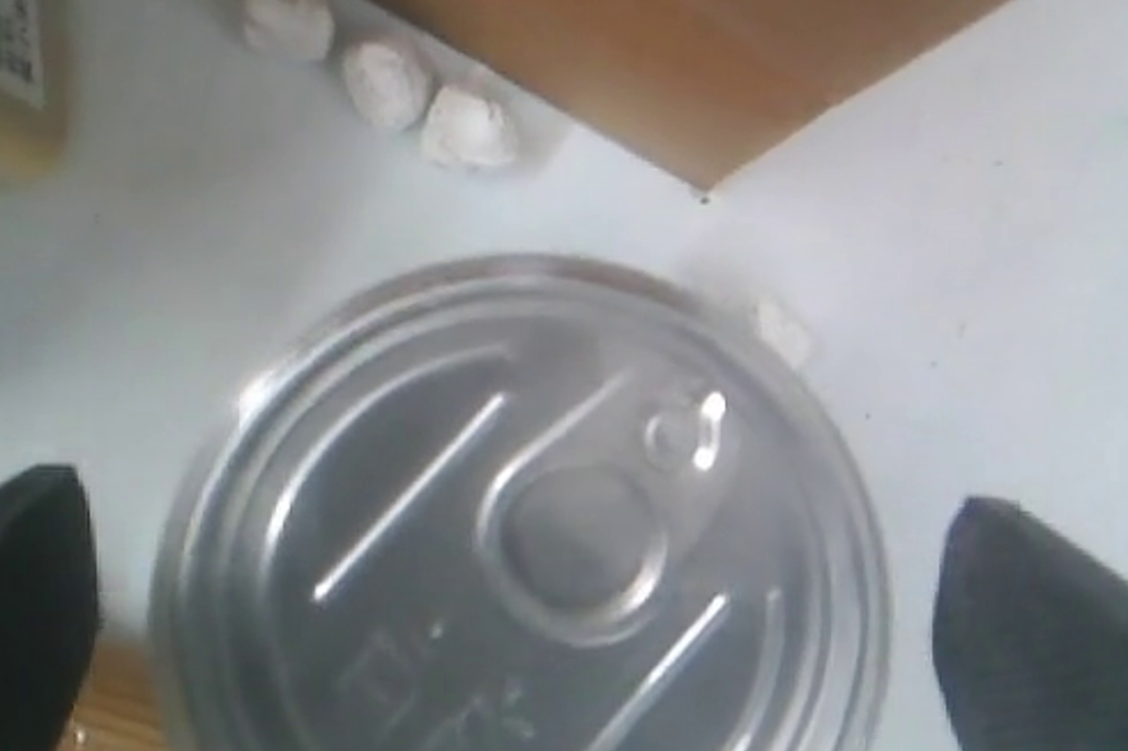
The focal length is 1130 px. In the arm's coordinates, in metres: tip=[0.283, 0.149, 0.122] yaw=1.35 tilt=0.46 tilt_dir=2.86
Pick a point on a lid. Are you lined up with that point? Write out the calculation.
Lid: pixel (521, 604)
Spot straight below the gripper: (526, 587)
Offset right in the image ≈ -0.001 m
Offset up in the image ≈ -0.002 m
Image right, in the arm's axes = (cos(yaw), sin(yaw)) = (cos(1.35), sin(1.35)) = (0.219, 0.976)
Image up, in the arm's axes = (-sin(yaw), cos(yaw)) = (-0.976, 0.219)
Move = offset right · image right + offset up · image up = -0.001 · (0.219, 0.976) + (-0.002) · (-0.976, 0.219) = (0.002, -0.001) m
Goal = tip + move = (0.283, 0.149) + (0.002, -0.001) = (0.285, 0.148) m
Distance to move = √(0.002² + (-0.001)²) = 0.002 m
Lined up (within 0.02 m)? 0.002 < 0.02, so yes
